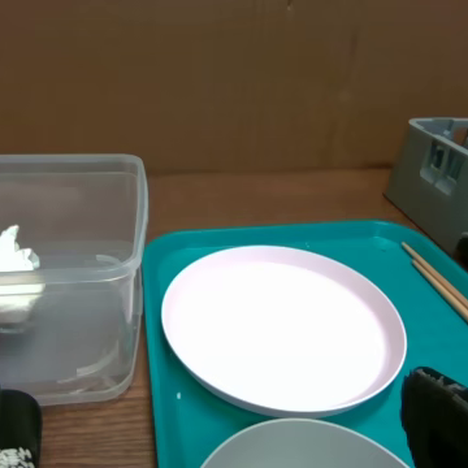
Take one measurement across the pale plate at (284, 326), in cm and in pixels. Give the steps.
Physical span ≈ 18.1 cm
Opposite edges: (164, 331), (404, 331)
Span in pixels = 404 - 164 = 240 px
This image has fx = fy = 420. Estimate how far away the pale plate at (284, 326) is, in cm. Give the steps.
Distance from the camera = focal length * physical span / span in pixels = 420 * 18.1 / 240 = 31.7 cm
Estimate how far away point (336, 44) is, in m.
0.56
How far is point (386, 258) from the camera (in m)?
0.44
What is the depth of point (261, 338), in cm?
32.9
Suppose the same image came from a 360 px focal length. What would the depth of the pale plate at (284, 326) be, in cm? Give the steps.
Distance from the camera = focal length * physical span / span in pixels = 360 * 18.1 / 240 = 27.2 cm
